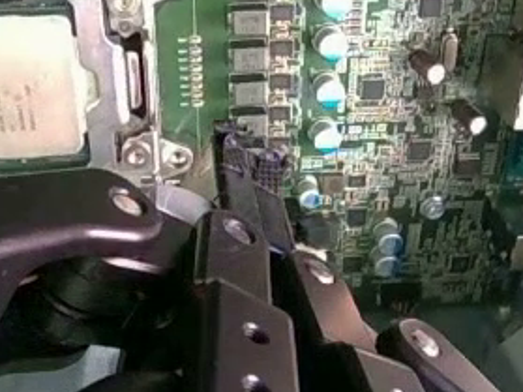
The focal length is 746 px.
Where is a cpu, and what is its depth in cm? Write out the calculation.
Position in the image: (15, 85)
Edges: (7, 15), (17, 159)
Size in pixels = sqrt((17 - 7)^2 + (159 - 15)^2) = 144 px
True size ≈ 4.2 cm
Depth = focal length * true size / size in pixels = 746 * 4.2 / 144 = 21.8 cm
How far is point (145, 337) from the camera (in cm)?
11.5
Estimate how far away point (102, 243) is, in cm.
10.6
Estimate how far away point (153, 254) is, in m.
0.116
